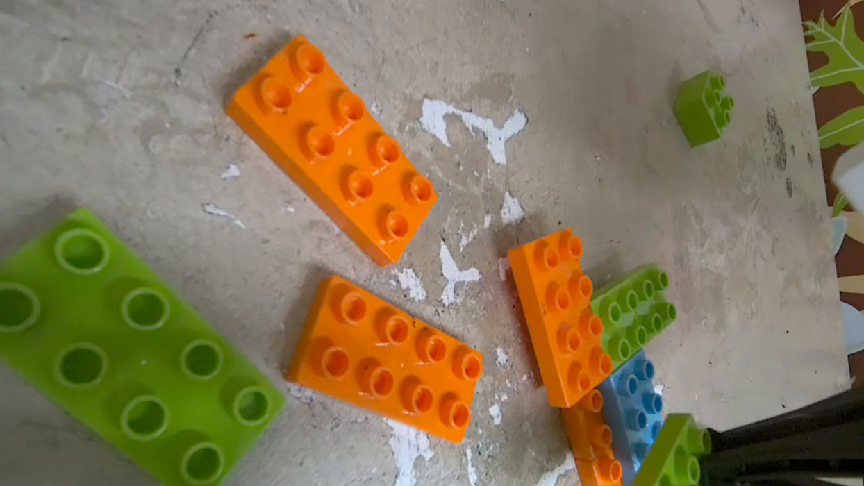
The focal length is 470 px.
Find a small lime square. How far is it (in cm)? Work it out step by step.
Position in the image: (705, 107)
Opposite edges: (690, 78), (719, 138)
Span in the image = √((719 − 690)² + (138 − 78)²) = 67 px
Physical span ≈ 4.3 cm
Depth = focal length × physical span ÷ span in the image = 470 × 4.3 ÷ 67 = 30.2 cm
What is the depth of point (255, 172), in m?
0.137
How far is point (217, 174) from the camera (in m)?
0.130
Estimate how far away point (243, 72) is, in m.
0.137
